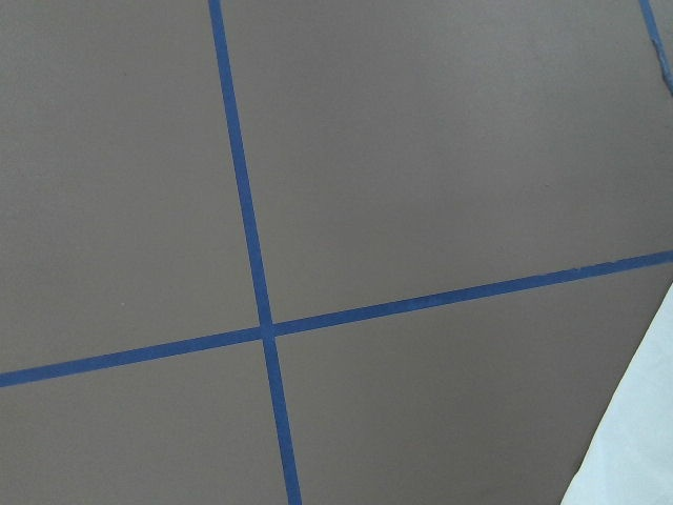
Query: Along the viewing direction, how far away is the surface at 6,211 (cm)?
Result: 38.4 centimetres
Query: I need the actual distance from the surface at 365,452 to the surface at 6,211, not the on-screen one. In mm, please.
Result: 339 millimetres
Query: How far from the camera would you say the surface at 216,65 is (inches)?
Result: 16.4 inches
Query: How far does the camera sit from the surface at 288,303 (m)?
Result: 0.392 metres
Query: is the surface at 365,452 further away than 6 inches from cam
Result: yes
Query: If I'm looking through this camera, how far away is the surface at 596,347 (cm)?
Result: 40.8 centimetres
